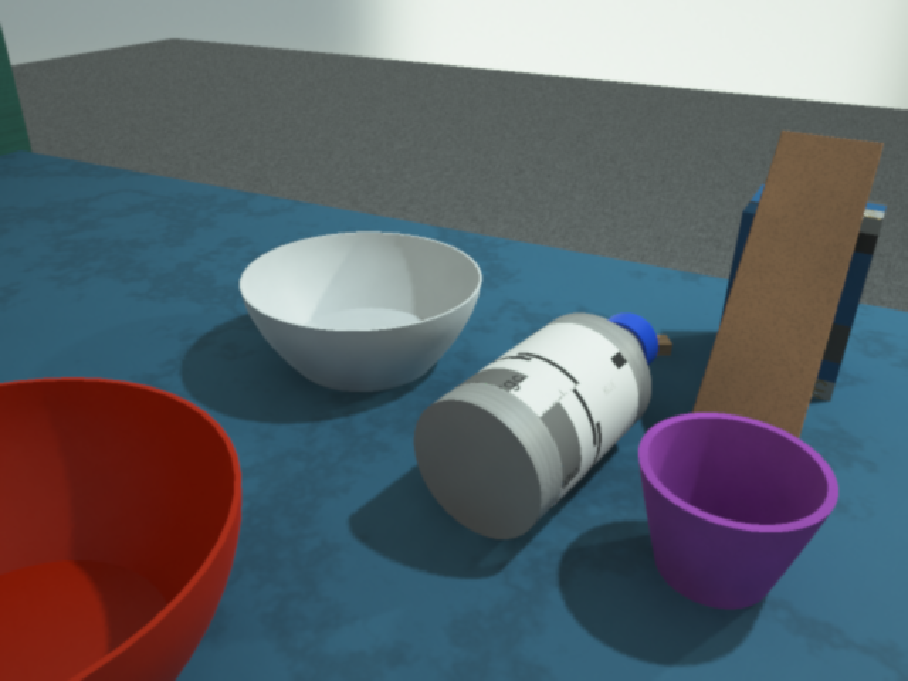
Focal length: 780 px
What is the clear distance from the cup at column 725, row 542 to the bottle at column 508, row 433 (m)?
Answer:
0.022
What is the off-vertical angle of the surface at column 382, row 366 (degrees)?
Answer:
28
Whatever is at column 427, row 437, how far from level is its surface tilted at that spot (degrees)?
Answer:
90
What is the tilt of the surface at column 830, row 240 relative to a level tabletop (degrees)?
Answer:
46
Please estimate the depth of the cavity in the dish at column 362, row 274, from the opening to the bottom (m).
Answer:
0.041
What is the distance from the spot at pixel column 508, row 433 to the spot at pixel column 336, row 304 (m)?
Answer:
0.212
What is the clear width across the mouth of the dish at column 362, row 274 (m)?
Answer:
0.123
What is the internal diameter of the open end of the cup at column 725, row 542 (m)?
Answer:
0.060
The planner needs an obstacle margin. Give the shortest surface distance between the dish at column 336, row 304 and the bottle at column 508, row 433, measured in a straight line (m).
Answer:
0.039
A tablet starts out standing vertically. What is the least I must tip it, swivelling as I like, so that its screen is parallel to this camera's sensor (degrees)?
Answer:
29
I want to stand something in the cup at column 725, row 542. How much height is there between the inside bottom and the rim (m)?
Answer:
0.044
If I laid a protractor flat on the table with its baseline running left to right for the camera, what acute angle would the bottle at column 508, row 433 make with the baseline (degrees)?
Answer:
53
